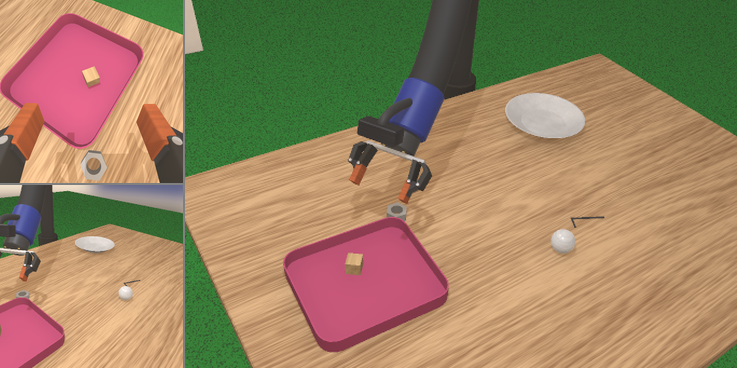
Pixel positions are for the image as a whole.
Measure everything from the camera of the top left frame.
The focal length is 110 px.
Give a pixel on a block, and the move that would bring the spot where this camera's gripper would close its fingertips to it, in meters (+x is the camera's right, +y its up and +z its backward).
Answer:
(90, 76), offset (0.000, 0.041, -0.096)

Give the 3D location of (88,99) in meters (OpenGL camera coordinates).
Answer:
(-0.005, -0.015, -0.196)

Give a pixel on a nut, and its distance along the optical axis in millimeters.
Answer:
(92, 173), 157 millimeters

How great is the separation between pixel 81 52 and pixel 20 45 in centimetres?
13.1

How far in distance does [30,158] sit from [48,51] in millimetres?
192

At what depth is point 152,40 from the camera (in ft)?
0.768

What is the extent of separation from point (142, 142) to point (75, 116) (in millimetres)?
114

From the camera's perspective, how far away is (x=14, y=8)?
269 mm

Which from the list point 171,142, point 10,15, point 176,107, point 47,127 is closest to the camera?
point 171,142

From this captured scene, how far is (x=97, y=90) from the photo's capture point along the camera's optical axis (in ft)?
0.658

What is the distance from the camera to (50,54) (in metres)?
0.225

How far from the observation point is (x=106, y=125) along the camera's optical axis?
18.6cm

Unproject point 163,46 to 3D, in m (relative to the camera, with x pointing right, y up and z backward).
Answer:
(0.146, 0.092, -0.229)

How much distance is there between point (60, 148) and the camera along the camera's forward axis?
177 mm

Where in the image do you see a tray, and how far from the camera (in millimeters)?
(65,81), 207 millimeters

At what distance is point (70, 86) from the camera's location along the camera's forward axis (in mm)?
204

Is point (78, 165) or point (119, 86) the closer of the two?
point (78, 165)

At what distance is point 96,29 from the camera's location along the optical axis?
0.228 metres

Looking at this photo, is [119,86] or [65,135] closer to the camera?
[65,135]

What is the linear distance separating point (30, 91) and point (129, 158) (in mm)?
198
